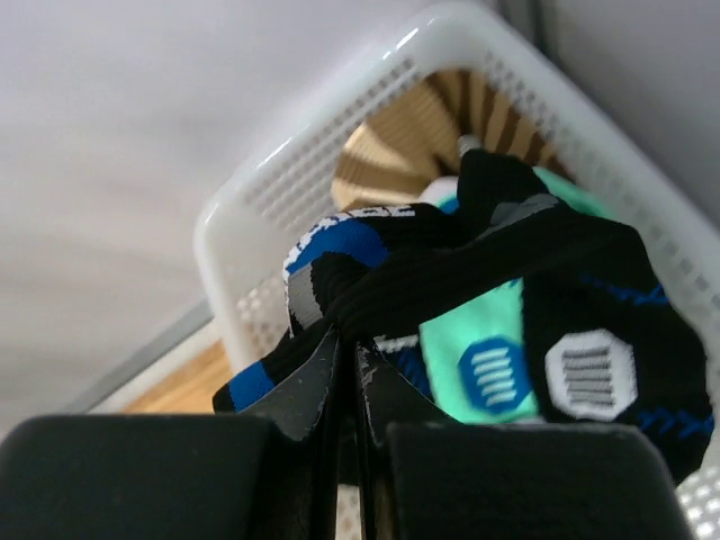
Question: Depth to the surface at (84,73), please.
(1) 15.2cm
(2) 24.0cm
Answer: (2) 24.0cm

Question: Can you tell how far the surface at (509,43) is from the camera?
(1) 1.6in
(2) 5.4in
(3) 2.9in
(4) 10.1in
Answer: (4) 10.1in

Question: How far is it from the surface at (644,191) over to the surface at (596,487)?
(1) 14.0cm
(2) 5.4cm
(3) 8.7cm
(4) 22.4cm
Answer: (4) 22.4cm

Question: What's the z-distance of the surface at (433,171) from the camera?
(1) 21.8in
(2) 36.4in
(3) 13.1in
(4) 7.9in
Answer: (3) 13.1in

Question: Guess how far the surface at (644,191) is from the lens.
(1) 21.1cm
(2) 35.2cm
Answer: (1) 21.1cm

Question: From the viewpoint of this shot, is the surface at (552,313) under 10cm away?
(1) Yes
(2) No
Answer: (2) No

